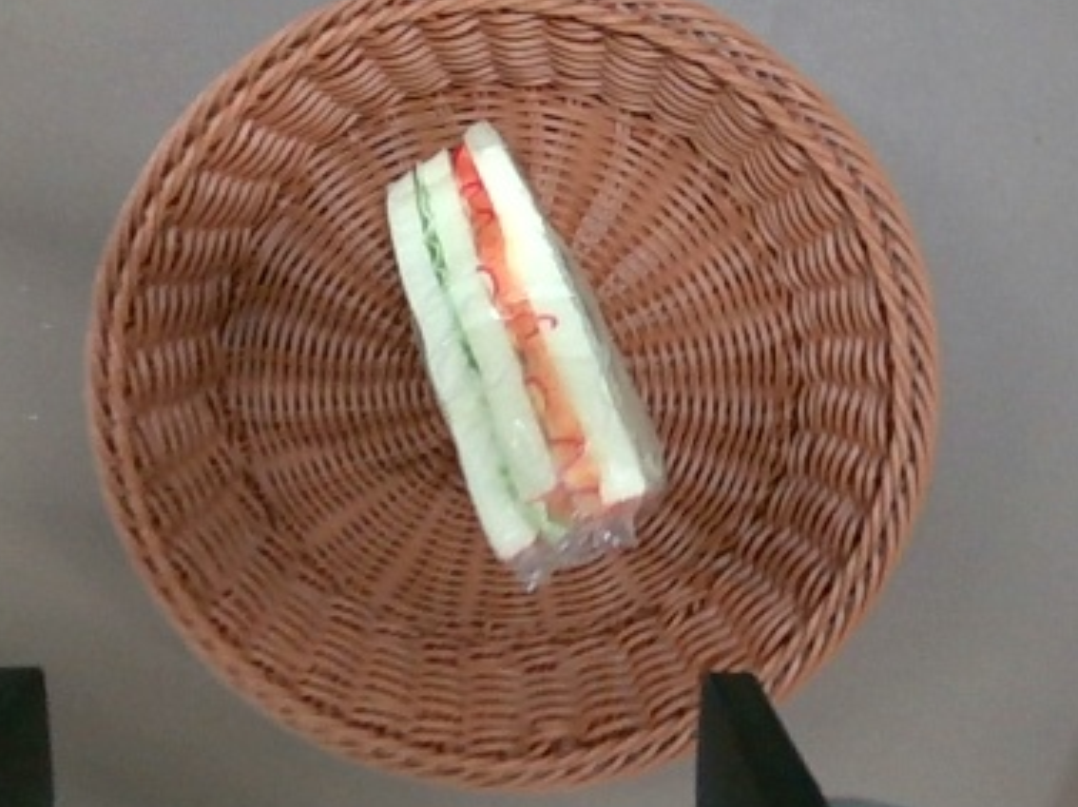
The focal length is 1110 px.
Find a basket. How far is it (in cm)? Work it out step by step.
Location: (203, 491)
Opposite edges: (154, 590), (869, 158)
Span in the image = sqrt((869 - 154)^2 + (590 - 158)^2) = 835 px
Actual span: about 29.0 cm
Distance from the camera = focal length * actual span / span in the image = 1110 * 29.0 / 835 = 38.6 cm
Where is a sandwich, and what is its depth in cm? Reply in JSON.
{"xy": [523, 349], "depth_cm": 33.3}
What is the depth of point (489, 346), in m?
0.34
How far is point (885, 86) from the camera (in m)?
0.41
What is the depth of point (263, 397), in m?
0.43
